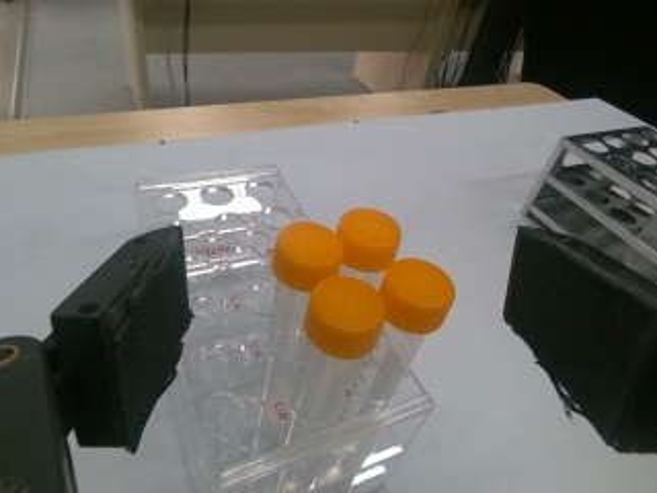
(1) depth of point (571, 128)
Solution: 548 mm.
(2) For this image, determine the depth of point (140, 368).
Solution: 71 mm.
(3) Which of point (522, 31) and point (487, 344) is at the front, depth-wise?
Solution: Point (487, 344).
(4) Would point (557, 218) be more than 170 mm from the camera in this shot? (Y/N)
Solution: Y.
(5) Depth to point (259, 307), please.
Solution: 181 mm.
